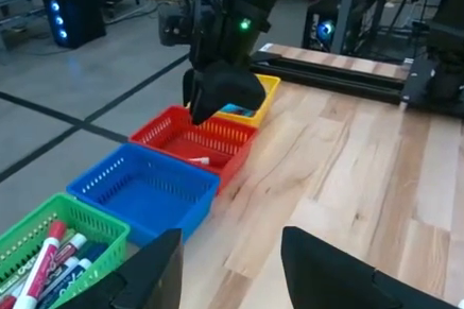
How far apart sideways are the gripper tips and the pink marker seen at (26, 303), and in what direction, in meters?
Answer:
Close to 0.171 meters left.
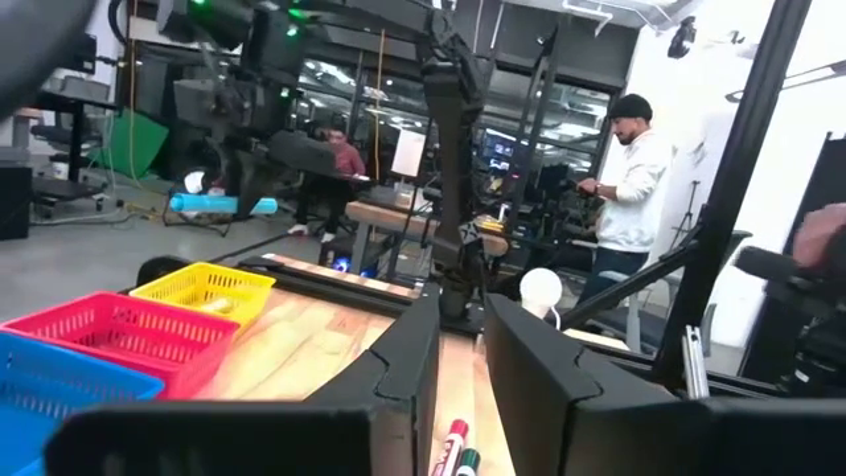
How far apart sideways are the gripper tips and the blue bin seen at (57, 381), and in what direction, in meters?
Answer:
Close to 0.297 meters left.
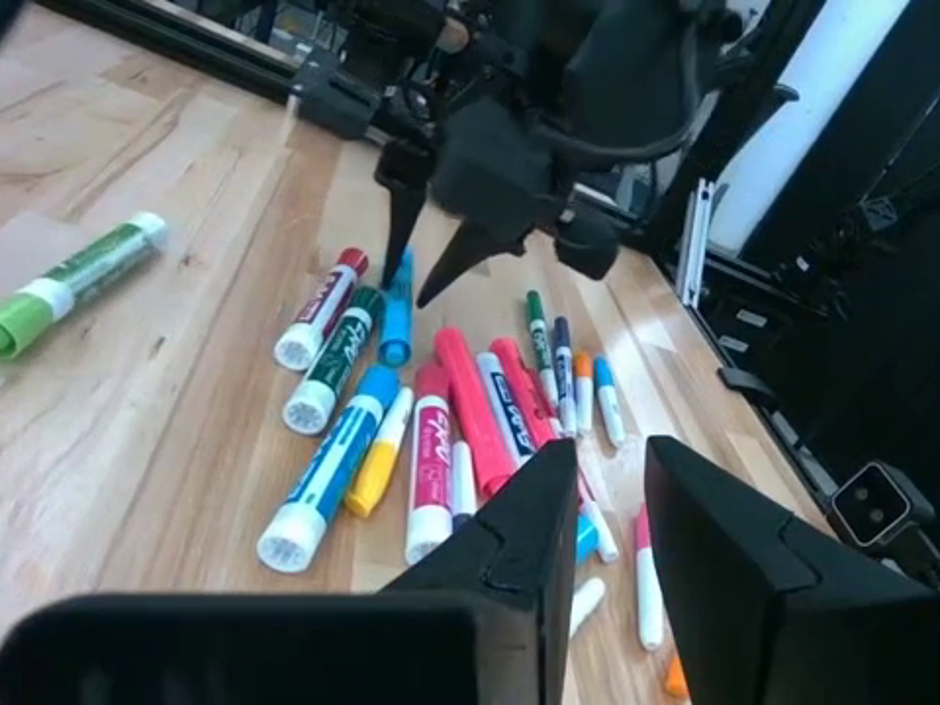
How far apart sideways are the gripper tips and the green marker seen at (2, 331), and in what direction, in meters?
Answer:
Close to 0.214 meters left.
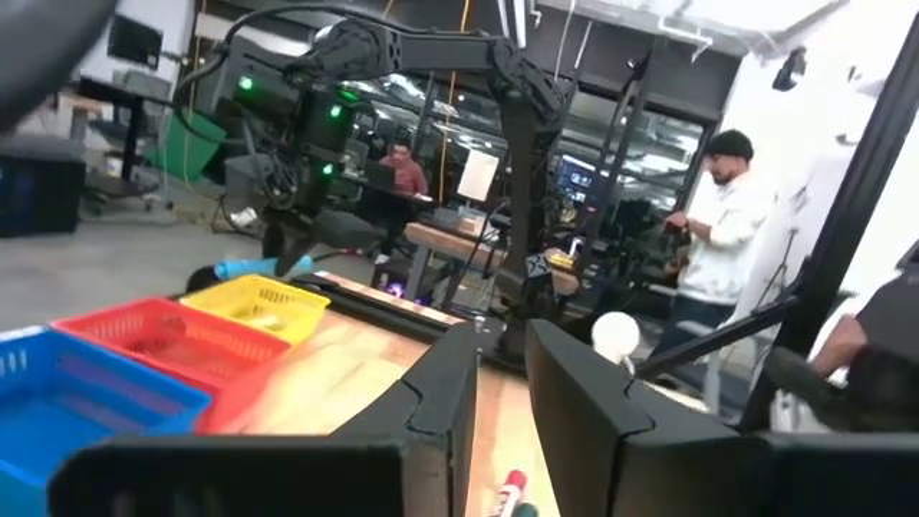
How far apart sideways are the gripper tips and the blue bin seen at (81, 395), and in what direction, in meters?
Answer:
Close to 0.299 meters left.
